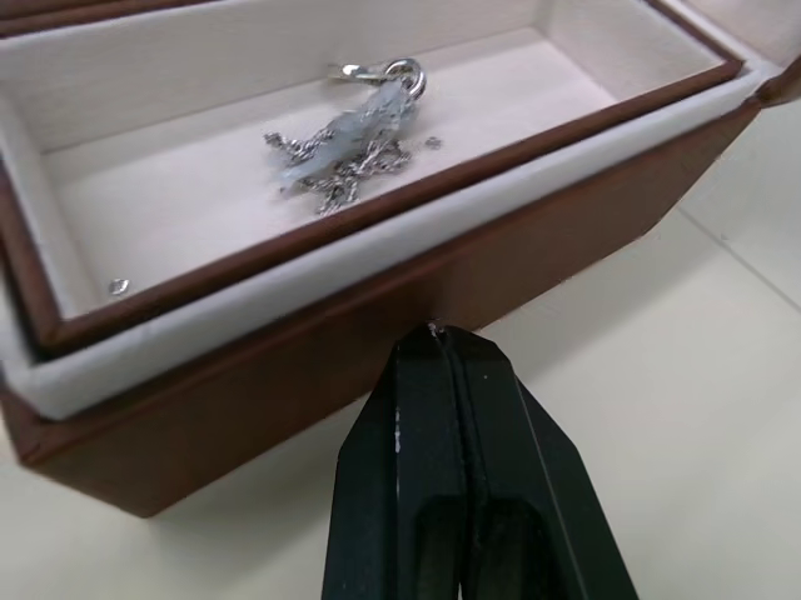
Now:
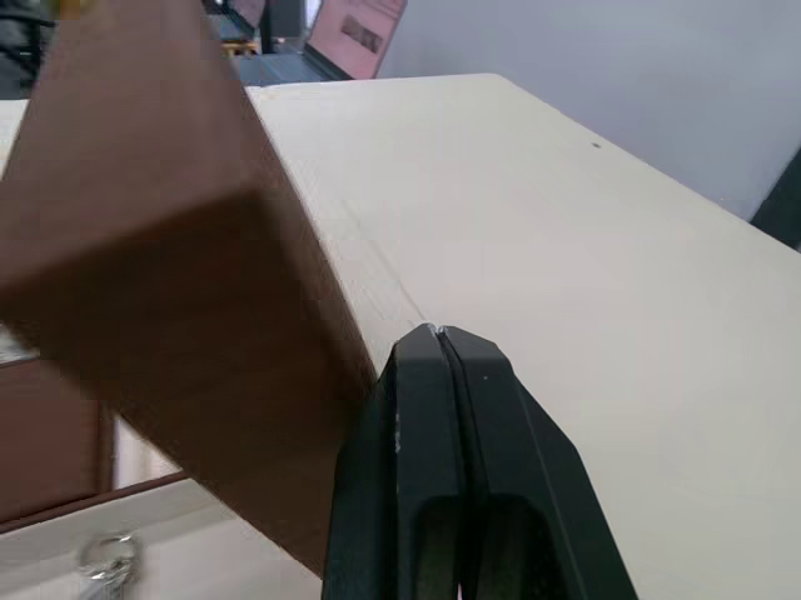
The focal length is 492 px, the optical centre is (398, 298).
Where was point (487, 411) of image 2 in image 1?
on the gripper
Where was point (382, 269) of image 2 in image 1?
out of view
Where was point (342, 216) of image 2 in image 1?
out of view
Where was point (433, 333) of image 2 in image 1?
on the gripper
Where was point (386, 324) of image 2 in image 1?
out of view
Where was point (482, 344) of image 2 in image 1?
on the gripper
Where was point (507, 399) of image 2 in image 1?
on the gripper
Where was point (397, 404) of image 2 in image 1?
on the gripper
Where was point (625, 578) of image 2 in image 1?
on the gripper
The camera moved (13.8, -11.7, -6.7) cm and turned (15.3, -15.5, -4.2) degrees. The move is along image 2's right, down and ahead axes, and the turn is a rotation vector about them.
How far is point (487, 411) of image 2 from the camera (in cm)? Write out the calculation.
In image 1: it moves with the camera, so can't triangulate
Depth by eye ≈ 6.6 cm
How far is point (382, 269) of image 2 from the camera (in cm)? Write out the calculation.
In image 1: out of view, so can't triangulate
Depth by eye ≈ 36.5 cm
